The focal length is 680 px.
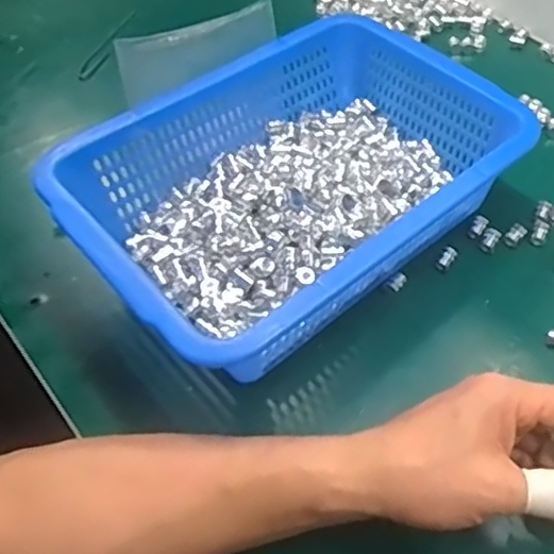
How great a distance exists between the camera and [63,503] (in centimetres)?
37.3

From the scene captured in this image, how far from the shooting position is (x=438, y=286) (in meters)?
0.50

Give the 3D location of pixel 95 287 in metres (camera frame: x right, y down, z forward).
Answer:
(-0.131, 0.005, 0.542)

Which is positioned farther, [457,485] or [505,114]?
[505,114]

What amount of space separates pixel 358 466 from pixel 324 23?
36.7 cm

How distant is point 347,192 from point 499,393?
0.699 feet

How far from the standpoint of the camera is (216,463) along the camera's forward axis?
379 millimetres

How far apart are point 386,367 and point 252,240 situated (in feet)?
0.42

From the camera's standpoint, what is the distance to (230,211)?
0.52 meters

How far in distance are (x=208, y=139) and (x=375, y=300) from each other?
0.622ft

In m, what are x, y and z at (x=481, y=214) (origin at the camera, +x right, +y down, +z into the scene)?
(0.163, -0.050, 0.525)

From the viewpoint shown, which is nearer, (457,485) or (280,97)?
(457,485)

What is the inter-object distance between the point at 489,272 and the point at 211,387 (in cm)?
21.8

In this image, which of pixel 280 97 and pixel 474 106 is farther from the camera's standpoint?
pixel 280 97

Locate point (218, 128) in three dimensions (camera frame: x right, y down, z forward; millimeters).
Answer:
(-46, -121, 555)

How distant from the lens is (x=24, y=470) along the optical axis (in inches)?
15.25

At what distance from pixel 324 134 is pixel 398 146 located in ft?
0.21

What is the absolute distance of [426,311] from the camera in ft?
1.61

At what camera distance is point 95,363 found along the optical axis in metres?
0.49

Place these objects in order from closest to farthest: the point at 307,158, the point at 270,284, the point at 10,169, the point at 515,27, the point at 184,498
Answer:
the point at 184,498 < the point at 270,284 < the point at 307,158 < the point at 10,169 < the point at 515,27

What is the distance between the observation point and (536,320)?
474 millimetres

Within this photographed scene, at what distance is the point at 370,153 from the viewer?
0.56 metres

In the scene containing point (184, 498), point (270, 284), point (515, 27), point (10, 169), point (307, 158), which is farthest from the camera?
point (515, 27)
